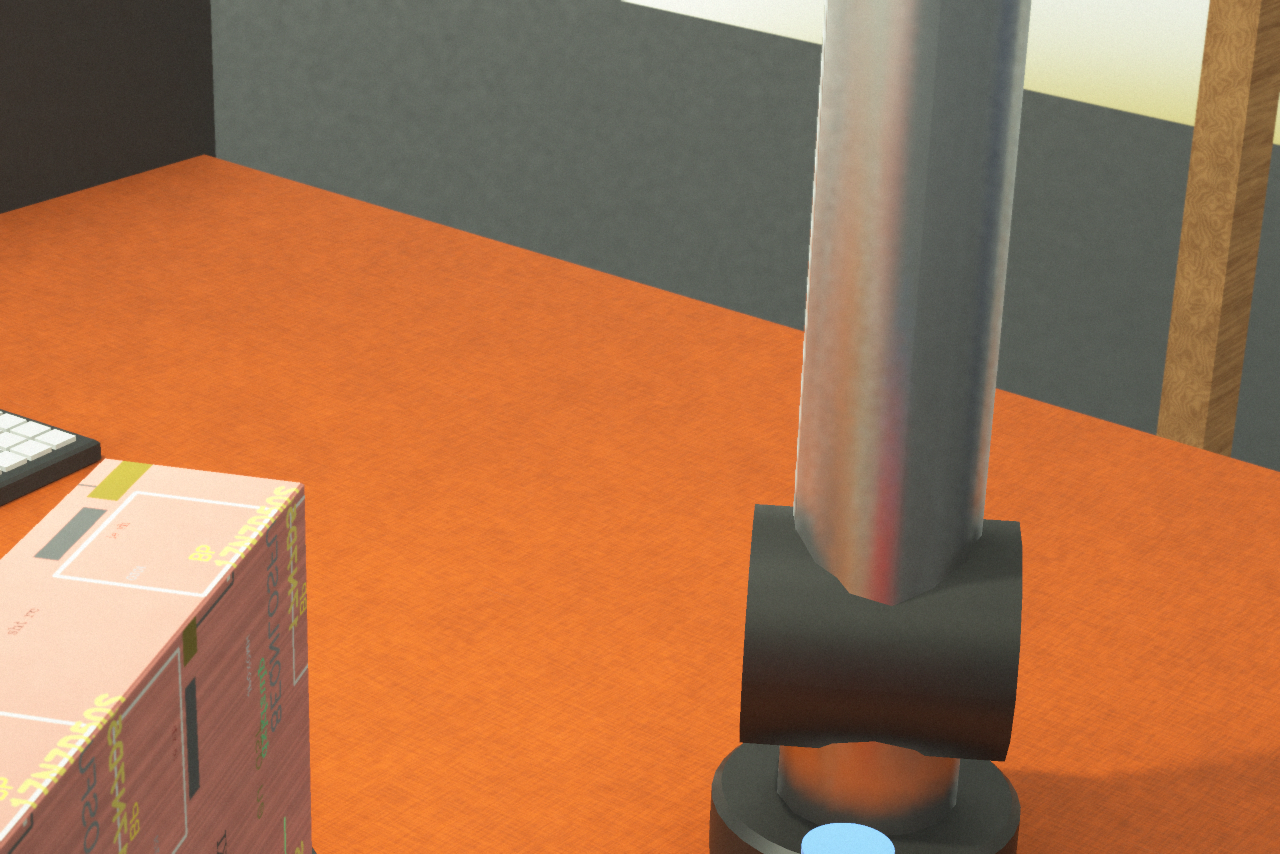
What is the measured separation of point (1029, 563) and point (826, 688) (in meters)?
0.384

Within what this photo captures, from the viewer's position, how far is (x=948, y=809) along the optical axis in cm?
107.1

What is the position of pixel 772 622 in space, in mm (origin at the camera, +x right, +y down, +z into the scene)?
(52, 77, 1012)

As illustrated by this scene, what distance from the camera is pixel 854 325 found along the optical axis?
3.202ft

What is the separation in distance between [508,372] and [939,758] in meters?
0.610

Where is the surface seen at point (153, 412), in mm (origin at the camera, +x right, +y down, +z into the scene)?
(-289, -9, 1522)

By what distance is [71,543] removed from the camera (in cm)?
64.0

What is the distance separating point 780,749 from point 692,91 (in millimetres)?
4656

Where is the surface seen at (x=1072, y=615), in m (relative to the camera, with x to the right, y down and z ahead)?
(0.222, 0.097, 1.319)

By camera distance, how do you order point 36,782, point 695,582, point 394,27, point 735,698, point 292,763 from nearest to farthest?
point 36,782 → point 292,763 → point 735,698 → point 695,582 → point 394,27

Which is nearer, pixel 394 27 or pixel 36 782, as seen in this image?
pixel 36 782

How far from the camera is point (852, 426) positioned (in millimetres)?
990

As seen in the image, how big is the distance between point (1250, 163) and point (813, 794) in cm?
133.8

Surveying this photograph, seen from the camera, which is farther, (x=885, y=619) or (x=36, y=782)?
(x=885, y=619)

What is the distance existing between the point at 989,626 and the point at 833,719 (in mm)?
73

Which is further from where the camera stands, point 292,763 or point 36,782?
point 292,763

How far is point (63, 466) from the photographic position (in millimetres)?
1428

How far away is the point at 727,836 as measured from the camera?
1.065 m

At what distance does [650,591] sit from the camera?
1.328 metres

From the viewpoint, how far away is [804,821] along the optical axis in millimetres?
1062

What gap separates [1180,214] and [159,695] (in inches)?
178.87

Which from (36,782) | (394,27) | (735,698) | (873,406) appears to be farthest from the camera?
(394,27)

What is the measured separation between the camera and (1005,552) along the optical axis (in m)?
1.023
